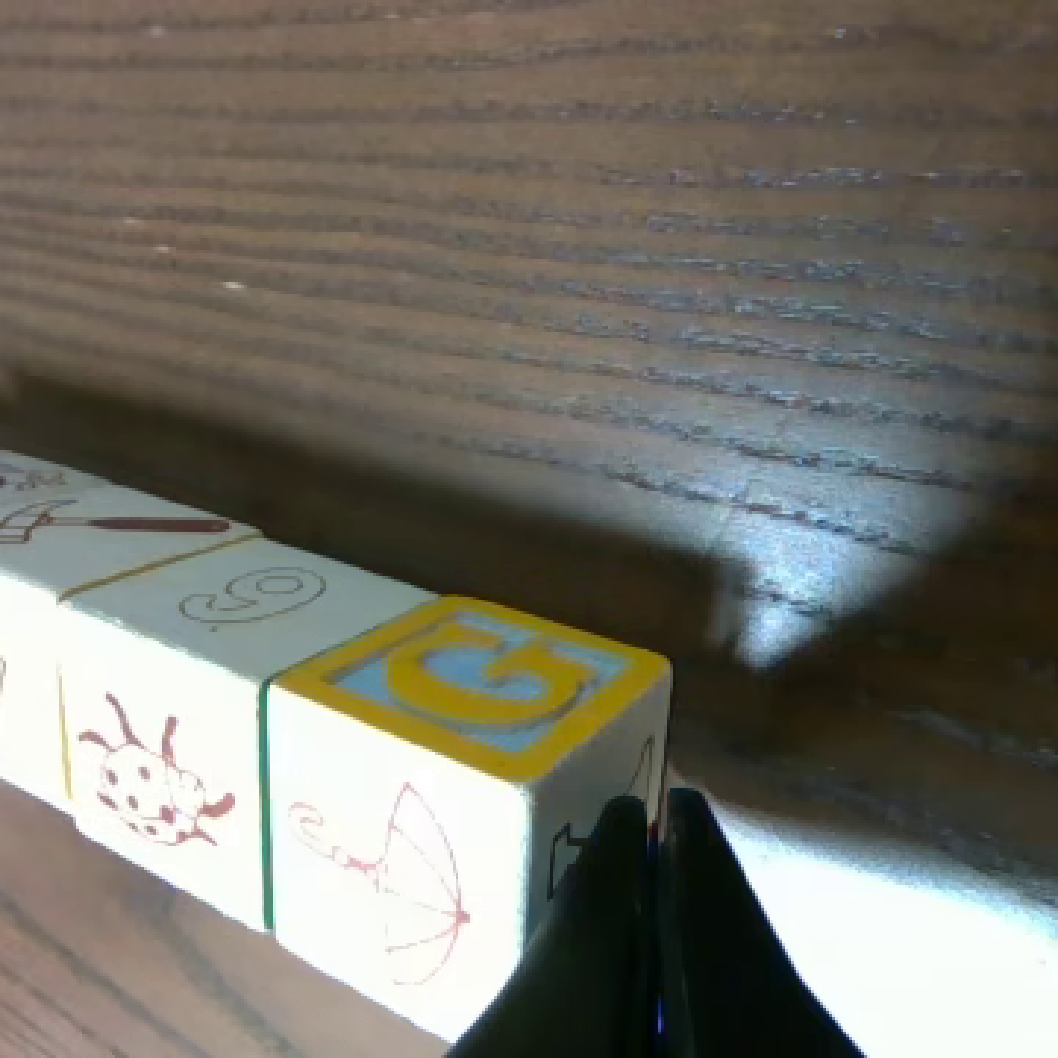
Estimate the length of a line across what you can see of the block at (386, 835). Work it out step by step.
Real size ≈ 4.1 cm
Edges: (287, 948), (570, 629)
Size in the image = √((570 - 287)² + (948 - 629)²) = 426 px
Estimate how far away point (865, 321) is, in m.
0.09
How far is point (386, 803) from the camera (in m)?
0.08
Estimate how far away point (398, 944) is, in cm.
8.5
